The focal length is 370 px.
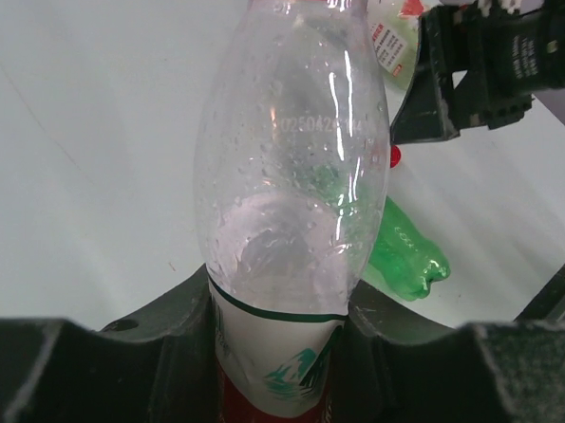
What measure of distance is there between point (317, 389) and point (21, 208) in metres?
0.331

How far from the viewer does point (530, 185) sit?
0.502m

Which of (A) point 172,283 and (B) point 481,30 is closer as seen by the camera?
(B) point 481,30

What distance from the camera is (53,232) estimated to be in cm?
31.8

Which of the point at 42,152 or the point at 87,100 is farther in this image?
the point at 87,100

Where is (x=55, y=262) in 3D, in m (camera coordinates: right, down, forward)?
(-0.191, 0.043, 0.308)

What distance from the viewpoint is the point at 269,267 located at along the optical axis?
7.7cm

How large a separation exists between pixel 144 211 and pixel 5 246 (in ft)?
0.373

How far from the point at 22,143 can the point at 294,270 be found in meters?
0.374

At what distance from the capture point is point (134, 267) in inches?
12.68

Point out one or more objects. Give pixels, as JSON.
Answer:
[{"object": "slim clear bottle", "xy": [291, 172]}]

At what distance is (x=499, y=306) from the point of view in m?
0.403

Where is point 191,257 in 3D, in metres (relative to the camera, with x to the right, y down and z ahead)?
(-0.084, 0.042, 0.339)

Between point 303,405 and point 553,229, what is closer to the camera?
point 303,405

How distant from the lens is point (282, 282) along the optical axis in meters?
0.077

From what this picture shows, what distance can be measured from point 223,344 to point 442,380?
60 millimetres

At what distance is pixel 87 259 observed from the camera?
31.5cm

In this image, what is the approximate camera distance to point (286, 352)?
8.2 centimetres
